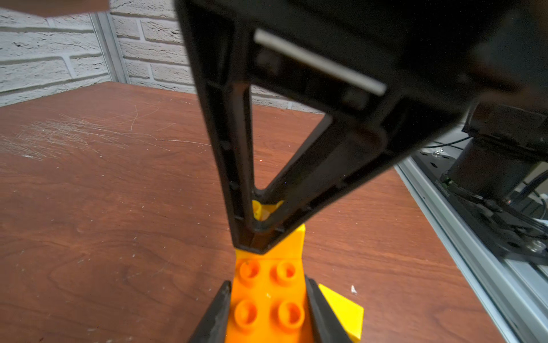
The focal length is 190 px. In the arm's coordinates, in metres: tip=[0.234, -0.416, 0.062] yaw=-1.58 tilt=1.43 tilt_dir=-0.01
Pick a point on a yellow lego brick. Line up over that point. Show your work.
Yellow lego brick: at (349, 311)
Spot straight below the gripper: (270, 285)
Offset right in the image: about 0.047 m
Offset up in the image: about 0.000 m
Image right, in the arm's axes = (cos(yaw), sin(yaw)) = (cos(-1.58), sin(-1.58)) = (-0.009, -1.000)
Image up, in the arm's axes = (-sin(yaw), cos(yaw)) = (1.000, -0.009)
Move = offset right * image right + offset up * image up = 0.047 * (-0.009, -1.000) + 0.000 * (1.000, -0.009) = (0.000, -0.047) m
New position = tip + move = (0.234, -0.416) + (0.000, -0.047) = (0.234, -0.463) m
Length of the move = sqrt(0.000^2 + (-0.047)^2) = 0.047 m
Lined up before the move (within 0.02 m)? 0.047 >= 0.02, so no
